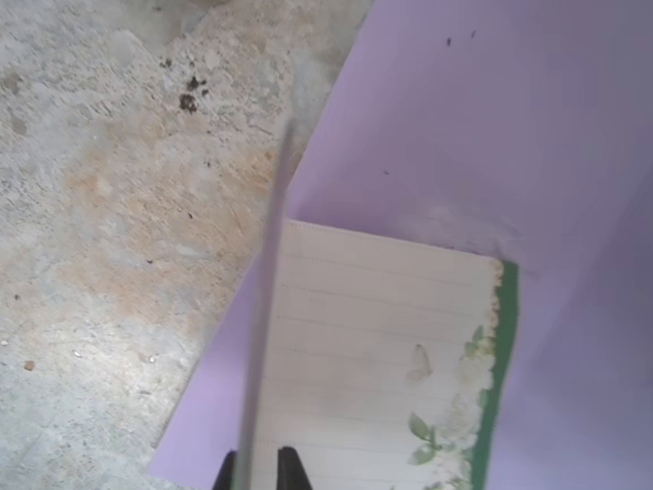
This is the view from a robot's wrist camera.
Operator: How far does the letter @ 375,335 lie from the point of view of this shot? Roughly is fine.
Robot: 14 cm
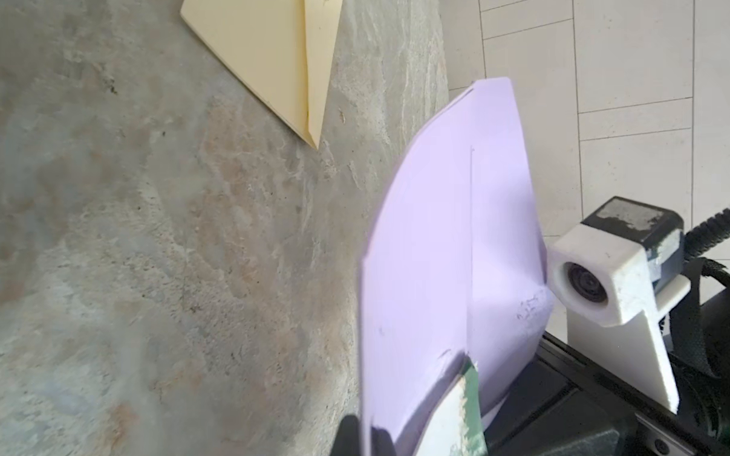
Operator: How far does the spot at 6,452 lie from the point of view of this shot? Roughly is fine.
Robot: 12 cm
